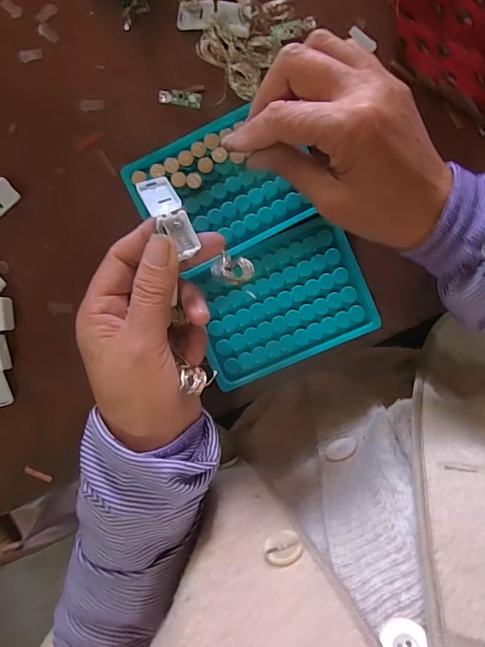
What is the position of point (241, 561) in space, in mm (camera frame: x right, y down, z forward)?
(-1, 138, 238)

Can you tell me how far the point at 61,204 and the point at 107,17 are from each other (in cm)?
14.7

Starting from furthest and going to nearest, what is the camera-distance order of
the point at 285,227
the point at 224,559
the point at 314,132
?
the point at 285,227 → the point at 224,559 → the point at 314,132

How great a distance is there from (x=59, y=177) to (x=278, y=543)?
29.9 cm

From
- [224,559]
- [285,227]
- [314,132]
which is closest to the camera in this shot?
[314,132]

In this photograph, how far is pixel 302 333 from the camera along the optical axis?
1.022 feet

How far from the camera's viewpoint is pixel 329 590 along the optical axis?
0.21 meters

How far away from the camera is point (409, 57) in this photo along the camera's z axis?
296mm

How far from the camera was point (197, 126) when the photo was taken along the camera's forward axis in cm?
30.6

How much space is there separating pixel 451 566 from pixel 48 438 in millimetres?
291

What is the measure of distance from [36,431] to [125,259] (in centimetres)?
17.7

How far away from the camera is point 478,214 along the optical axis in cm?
22.2

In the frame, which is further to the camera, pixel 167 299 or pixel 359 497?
pixel 359 497

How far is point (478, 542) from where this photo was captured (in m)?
0.20

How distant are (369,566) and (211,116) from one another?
0.32 m

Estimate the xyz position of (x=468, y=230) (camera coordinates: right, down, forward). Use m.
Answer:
(0.125, -0.052, 0.222)

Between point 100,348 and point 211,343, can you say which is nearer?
point 100,348

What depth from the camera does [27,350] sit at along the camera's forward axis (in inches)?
12.73

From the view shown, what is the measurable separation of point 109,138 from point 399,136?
8.54 inches

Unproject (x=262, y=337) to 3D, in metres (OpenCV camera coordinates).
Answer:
(0.016, 0.011, 0.313)

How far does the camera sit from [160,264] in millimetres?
223

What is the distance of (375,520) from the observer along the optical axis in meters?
0.24

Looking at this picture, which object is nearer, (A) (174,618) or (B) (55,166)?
(A) (174,618)
